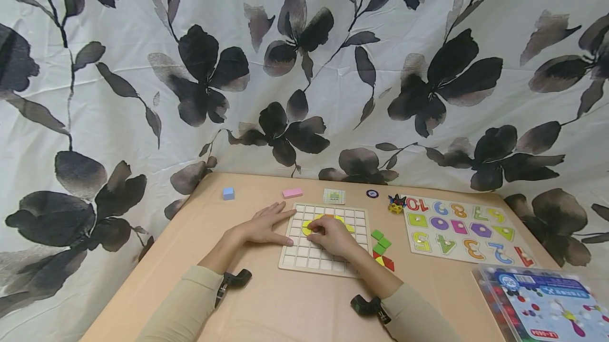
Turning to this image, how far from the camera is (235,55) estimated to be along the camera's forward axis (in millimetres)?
534

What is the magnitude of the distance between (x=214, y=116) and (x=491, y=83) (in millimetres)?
690

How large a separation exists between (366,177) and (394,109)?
0.871 ft

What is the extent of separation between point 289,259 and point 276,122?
0.414 meters

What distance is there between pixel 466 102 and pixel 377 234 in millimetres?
425

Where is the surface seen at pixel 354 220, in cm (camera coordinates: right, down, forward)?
(14.0, 15.7, 63.4)

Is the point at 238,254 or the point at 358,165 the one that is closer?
the point at 238,254

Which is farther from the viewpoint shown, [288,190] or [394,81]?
[288,190]

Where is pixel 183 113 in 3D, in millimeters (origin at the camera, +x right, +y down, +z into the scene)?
(-295, -155, 536)

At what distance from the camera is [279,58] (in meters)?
0.496

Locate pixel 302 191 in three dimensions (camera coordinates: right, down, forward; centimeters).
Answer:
(-1.0, 7.4, 72.5)

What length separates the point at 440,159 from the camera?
25.77 inches

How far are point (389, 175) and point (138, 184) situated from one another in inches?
27.68

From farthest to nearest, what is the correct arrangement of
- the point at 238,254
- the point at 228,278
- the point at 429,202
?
the point at 429,202, the point at 238,254, the point at 228,278

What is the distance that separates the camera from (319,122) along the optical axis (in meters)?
0.620

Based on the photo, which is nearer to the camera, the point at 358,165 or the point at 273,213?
the point at 273,213

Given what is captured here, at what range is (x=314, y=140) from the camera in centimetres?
66.0

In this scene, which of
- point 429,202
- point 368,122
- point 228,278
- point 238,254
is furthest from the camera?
point 429,202

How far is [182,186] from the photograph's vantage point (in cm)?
62.6

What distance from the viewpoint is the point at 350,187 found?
755 millimetres

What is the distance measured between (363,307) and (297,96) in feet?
1.830

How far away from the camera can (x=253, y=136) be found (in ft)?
2.290

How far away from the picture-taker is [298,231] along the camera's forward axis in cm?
59.7
